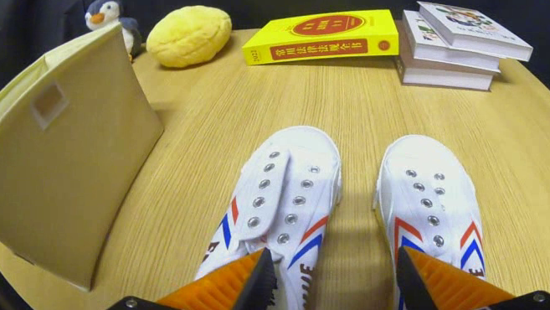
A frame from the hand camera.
Please report the distance between the lens and the spot at (417, 259). Tell me briefly.
Answer:
The spot at (417, 259) is at a depth of 116 millimeters.
Does the spot at (197, 100) appear closer to the camera than the spot at (490, 17) in this picture?
Answer:
yes
what's the real distance the spot at (417, 259) to the spot at (212, 95)
Answer in a sentence.
Answer:
The Euclidean distance from the spot at (417, 259) to the spot at (212, 95) measures 379 millimeters.
Depth estimate for the spot at (212, 95), please. Answer in a sentence.
Answer:
The camera's distance to the spot at (212, 95) comes out to 413 millimeters.
For the log: distance between the spot at (490, 17) and the spot at (321, 306)? Answer in a sentence.
Answer:
The 3D distance between the spot at (490, 17) and the spot at (321, 306) comes to 817 millimeters.
Is the spot at (321, 306) farther from the camera than the spot at (522, 181), or is it the other way around? Answer in a sentence.
Answer:
Given the spot at (321, 306) and the spot at (522, 181), the farther one from the lens is the spot at (522, 181).
